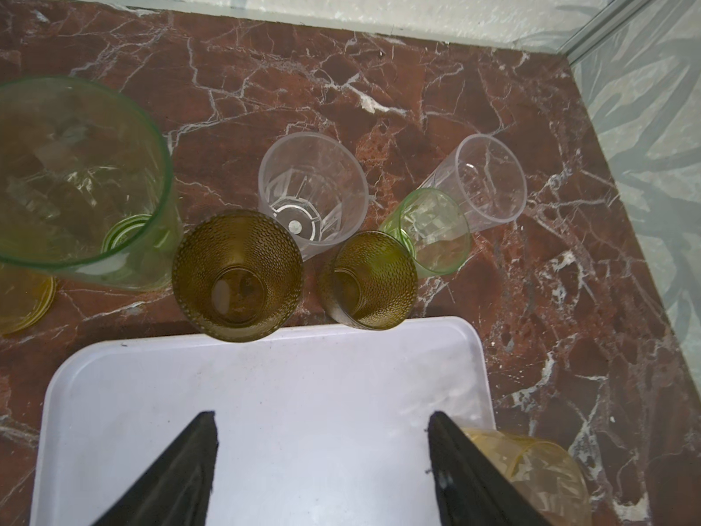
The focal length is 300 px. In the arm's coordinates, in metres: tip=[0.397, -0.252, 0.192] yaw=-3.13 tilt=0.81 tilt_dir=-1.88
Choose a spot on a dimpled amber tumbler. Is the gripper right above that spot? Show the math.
Dimpled amber tumbler: at (223, 253)
Spot straight below the gripper: (261, 382)
Offset right in the picture ~ -0.040 m
Offset up in the picture ~ 0.089 m
Picture right, in the arm's axes = (cos(yaw), sin(yaw)) = (cos(-3.13), sin(-3.13)) = (-1.000, -0.012)
Picture up, in the arm's axes = (-sin(yaw), cos(yaw)) = (0.012, -1.000)
Move = offset right * picture right + offset up * picture up = -0.040 * (-1.000, -0.012) + 0.089 * (0.012, -1.000) = (0.041, -0.089) m
New position = tip + move = (0.397, -0.252) + (0.041, -0.089) = (0.438, -0.341) m
Length of the move = sqrt(0.041**2 + (-0.089)**2) = 0.098 m
Lined up (within 0.02 m)? 0.098 >= 0.02, so no
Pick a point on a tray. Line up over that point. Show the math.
Tray: at (322, 399)
Spot straight below the gripper: (261, 382)
Offset right in the picture ~ 0.055 m
Offset up in the picture ~ -0.015 m
Picture right, in the arm's axes = (cos(yaw), sin(yaw)) = (cos(-3.13), sin(-3.13)) = (-1.000, -0.012)
Picture up, in the arm's axes = (-sin(yaw), cos(yaw)) = (0.012, -1.000)
Move = offset right * picture right + offset up * picture up = 0.055 * (-1.000, -0.012) + (-0.015) * (0.012, -1.000) = (-0.055, 0.014) m
New position = tip + move = (0.397, -0.252) + (-0.055, 0.014) = (0.342, -0.238) m
Length of the move = sqrt((-0.055)**2 + 0.014**2) = 0.057 m
Lined up already (within 0.02 m)? 0.057 >= 0.02, so no
